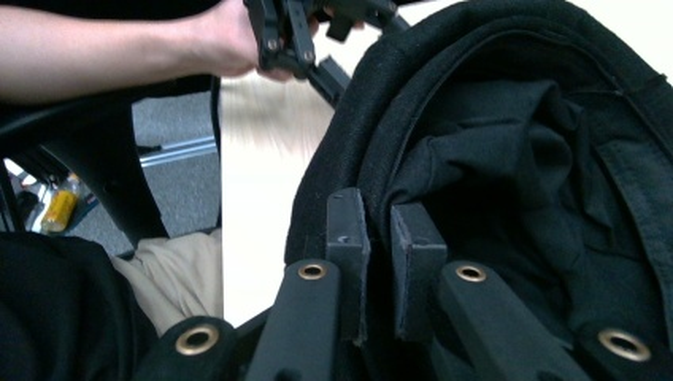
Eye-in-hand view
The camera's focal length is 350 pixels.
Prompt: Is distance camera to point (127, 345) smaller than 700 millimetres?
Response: Yes

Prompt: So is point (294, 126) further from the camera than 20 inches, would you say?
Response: No

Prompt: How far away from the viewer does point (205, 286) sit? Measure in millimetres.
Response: 374 millimetres or so.

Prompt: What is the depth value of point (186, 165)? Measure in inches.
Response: It's 50.6 inches away.

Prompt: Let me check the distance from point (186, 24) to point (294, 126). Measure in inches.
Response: It's about 5.1 inches.

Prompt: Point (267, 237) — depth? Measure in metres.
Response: Depth: 0.281 metres.

